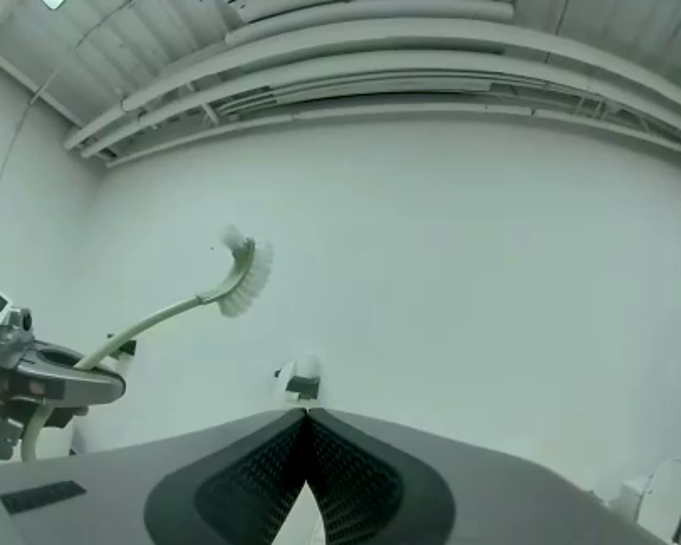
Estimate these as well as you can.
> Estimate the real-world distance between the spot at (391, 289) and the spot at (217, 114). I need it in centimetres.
142.0 cm
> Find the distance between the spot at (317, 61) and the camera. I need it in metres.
0.987 m
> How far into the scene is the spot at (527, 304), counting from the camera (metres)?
0.877 m
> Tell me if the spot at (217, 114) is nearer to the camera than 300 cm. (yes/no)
yes
